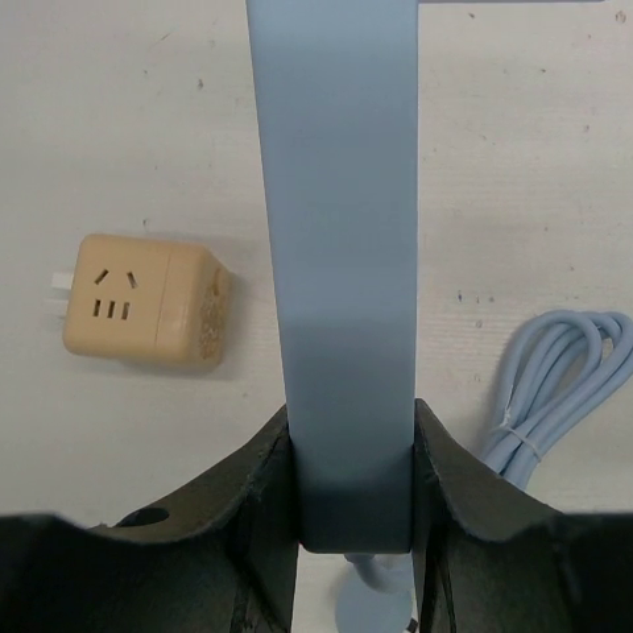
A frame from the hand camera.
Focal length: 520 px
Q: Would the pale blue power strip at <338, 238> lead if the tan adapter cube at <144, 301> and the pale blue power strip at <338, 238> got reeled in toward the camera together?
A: yes
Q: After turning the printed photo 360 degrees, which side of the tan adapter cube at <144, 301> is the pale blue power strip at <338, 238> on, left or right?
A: right
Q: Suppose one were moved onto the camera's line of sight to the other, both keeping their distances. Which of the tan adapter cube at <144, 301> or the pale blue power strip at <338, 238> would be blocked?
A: the tan adapter cube
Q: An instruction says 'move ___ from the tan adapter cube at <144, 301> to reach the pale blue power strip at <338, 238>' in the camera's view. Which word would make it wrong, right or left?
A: left
